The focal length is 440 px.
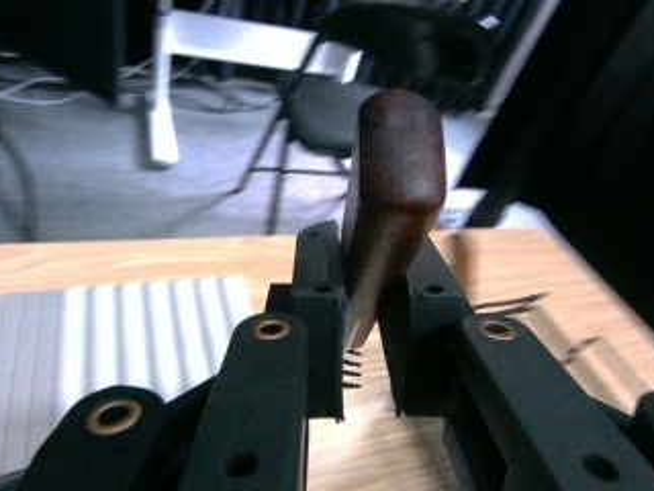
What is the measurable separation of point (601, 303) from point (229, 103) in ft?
5.499

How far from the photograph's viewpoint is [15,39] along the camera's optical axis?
1.540m

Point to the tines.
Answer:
[352, 369]

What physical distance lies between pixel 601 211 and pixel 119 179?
151.9 centimetres

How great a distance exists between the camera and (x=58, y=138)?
1.405 meters

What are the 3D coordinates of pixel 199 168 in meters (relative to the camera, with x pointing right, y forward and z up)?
(-0.438, 1.500, 0.262)

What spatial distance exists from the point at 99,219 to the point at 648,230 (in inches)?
61.55

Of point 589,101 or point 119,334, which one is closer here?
point 119,334

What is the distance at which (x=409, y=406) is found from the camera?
0.084 m

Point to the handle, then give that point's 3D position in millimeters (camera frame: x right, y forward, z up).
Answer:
[395,185], at (10, 65, 9)

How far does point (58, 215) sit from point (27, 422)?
1045 mm

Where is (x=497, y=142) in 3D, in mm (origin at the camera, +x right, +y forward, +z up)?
(583, 1526, 354)

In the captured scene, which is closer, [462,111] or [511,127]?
[511,127]

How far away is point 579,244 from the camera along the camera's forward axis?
4.889 ft

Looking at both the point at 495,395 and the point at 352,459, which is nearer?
the point at 495,395

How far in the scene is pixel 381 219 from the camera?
6.8cm

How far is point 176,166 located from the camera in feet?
4.821

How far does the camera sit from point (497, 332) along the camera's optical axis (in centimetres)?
7.5

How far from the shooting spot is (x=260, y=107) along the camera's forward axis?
6.393 ft
